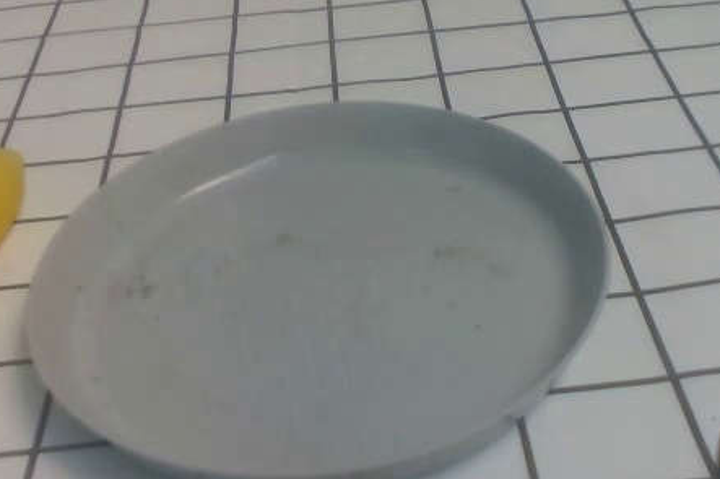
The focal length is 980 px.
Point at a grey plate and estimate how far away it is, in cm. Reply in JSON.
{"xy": [322, 283], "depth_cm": 34.4}
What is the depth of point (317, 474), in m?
0.259
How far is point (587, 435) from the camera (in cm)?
28.8
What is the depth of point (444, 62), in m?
0.465
